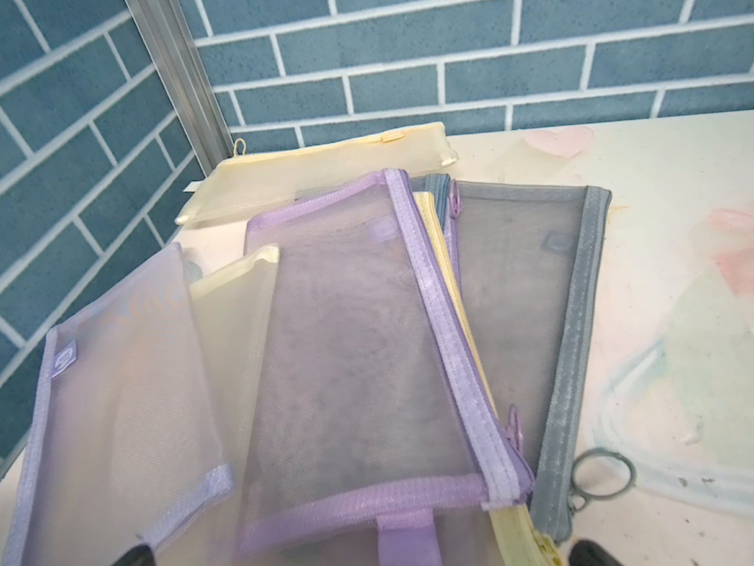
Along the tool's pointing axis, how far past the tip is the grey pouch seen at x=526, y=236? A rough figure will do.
0.21 m
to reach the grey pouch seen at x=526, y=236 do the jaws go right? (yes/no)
yes
